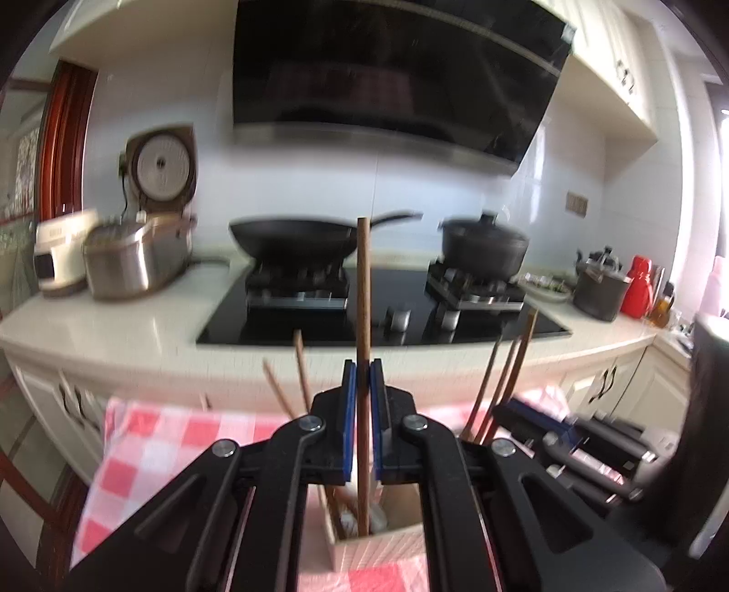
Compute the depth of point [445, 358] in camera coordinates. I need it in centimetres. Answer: 44.5
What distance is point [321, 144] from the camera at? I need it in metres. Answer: 0.773
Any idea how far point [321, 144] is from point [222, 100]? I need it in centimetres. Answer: 37.9
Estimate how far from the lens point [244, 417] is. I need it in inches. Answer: 15.4
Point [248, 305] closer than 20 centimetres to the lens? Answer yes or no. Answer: no
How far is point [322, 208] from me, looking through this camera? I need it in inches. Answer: 33.8
